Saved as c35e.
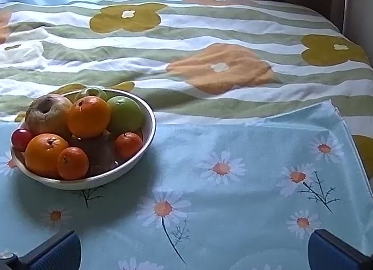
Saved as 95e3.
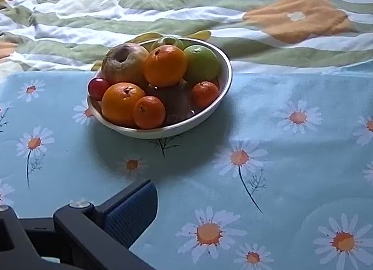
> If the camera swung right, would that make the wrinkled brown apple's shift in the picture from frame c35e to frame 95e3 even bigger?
No.
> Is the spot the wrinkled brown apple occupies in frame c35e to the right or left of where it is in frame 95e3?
Left.
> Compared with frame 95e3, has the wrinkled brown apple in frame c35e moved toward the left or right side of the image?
Left.
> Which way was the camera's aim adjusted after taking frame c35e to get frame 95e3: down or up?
Down.
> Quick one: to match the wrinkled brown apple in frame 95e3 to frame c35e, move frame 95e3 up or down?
Down.
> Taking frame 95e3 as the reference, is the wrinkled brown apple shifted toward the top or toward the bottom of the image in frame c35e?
Toward the bottom.
